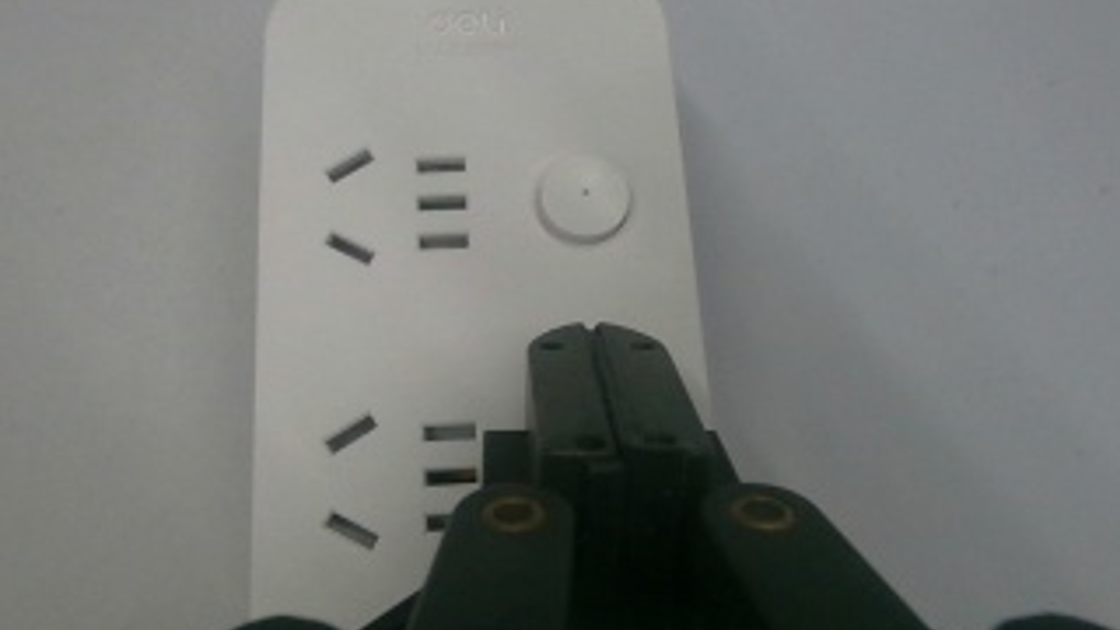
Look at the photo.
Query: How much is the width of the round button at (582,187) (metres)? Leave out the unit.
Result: 0.013
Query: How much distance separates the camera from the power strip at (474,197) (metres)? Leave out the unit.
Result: 0.117
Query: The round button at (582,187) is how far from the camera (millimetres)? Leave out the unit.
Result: 117
